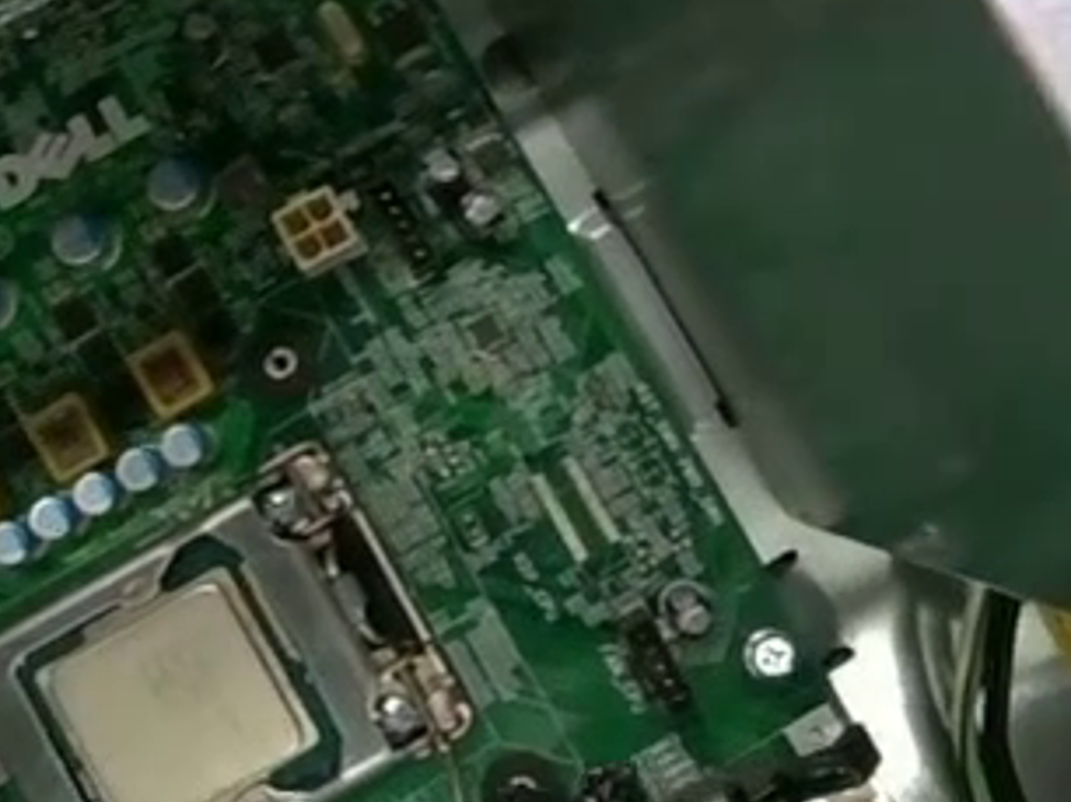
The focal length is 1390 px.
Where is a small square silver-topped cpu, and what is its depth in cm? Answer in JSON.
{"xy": [176, 709], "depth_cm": 20.5}
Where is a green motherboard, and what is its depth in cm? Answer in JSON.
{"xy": [134, 450], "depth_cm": 21.3}
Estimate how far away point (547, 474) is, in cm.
21.7
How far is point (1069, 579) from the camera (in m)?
0.118
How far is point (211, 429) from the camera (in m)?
0.215
